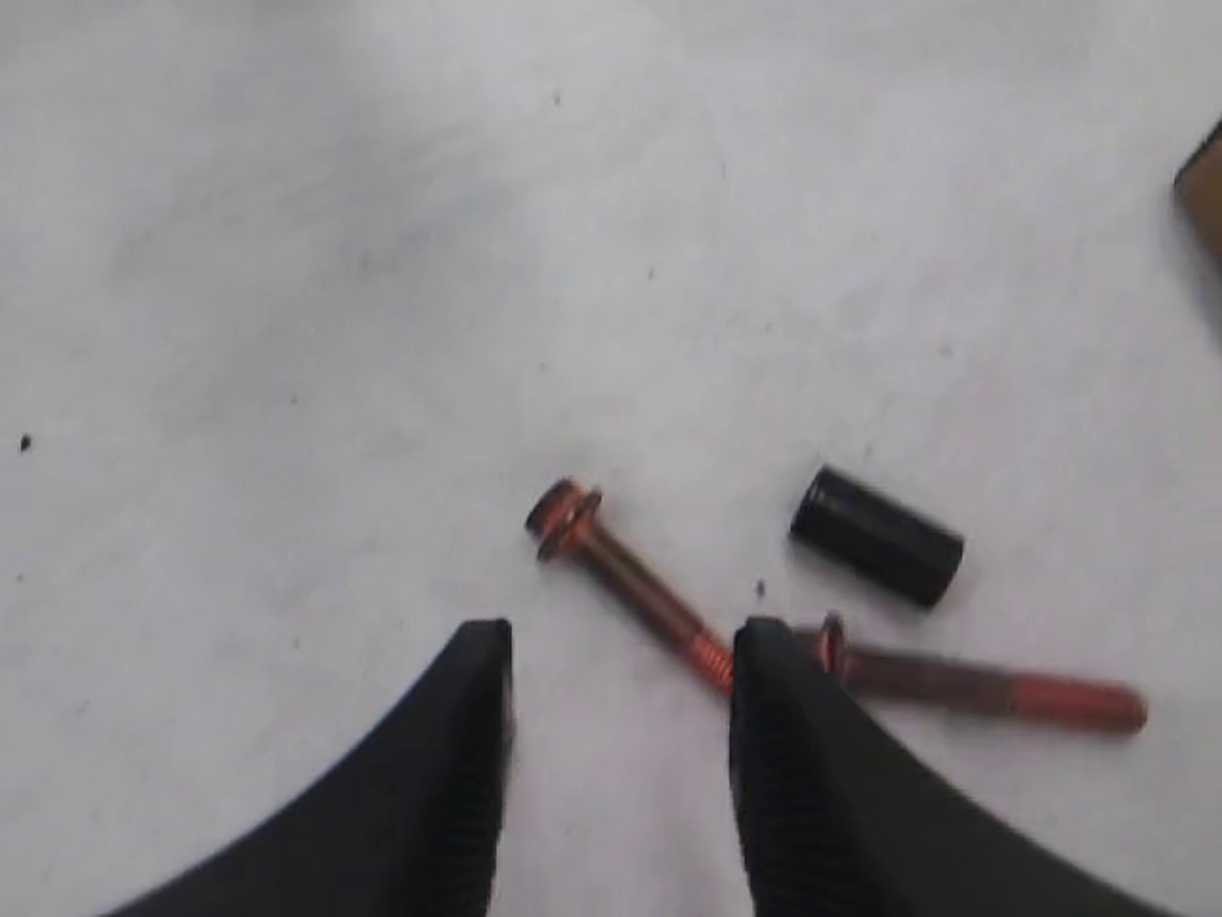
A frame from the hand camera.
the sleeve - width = 18 mm.
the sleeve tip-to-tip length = 35 mm.
